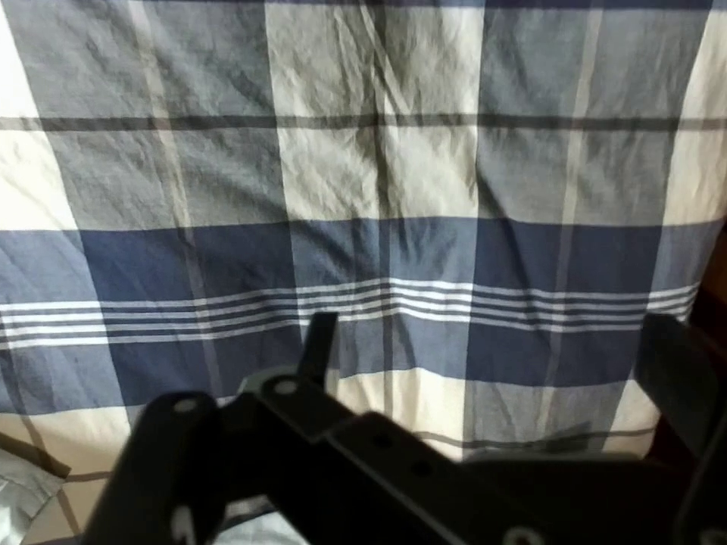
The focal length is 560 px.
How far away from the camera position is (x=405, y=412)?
0.548 m

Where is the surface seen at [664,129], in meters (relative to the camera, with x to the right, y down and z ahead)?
(0.230, -0.110, 0.418)

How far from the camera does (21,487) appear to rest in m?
0.450

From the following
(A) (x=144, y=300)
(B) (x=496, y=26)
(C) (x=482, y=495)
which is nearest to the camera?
(C) (x=482, y=495)

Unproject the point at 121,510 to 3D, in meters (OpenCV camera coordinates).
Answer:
(-0.036, 0.035, 0.084)

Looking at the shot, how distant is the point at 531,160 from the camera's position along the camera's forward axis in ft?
1.402

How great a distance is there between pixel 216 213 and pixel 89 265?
0.348 feet

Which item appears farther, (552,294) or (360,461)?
(552,294)

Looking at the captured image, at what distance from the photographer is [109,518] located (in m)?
0.082

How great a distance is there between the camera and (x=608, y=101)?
408 millimetres

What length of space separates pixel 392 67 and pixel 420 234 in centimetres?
13.2

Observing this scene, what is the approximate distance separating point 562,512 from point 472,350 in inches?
16.84

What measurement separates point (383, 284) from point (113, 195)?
0.724 ft

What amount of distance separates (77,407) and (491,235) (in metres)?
0.378

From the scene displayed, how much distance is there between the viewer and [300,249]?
1.476ft

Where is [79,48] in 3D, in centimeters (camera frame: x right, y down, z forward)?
(-18.1, -14.3, 36.1)

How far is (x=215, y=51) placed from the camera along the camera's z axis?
370 millimetres

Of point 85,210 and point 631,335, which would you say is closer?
point 85,210

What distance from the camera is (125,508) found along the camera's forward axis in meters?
0.084

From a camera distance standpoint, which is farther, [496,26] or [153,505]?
[496,26]

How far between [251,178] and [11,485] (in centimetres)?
30.9

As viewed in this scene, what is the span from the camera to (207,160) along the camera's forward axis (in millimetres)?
406

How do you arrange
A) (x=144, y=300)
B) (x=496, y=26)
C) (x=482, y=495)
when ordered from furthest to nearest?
(x=144, y=300), (x=496, y=26), (x=482, y=495)
